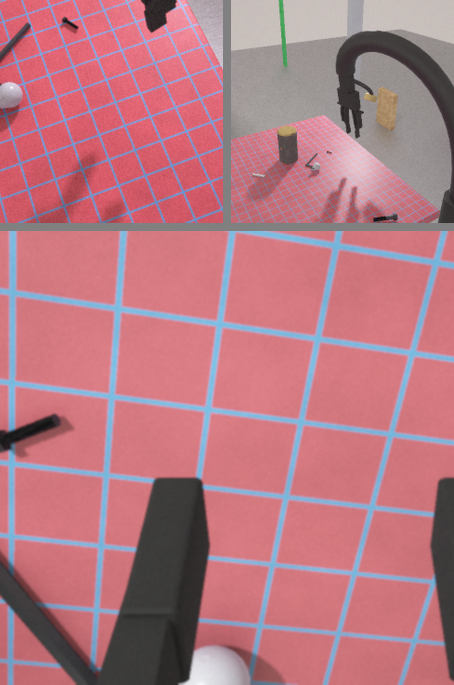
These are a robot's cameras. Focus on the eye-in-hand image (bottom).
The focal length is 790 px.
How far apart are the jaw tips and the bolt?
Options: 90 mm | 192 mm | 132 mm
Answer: 132 mm
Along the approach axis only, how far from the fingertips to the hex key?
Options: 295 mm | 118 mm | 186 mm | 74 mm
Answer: 74 mm
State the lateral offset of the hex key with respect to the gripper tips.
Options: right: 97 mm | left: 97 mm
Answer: left: 97 mm
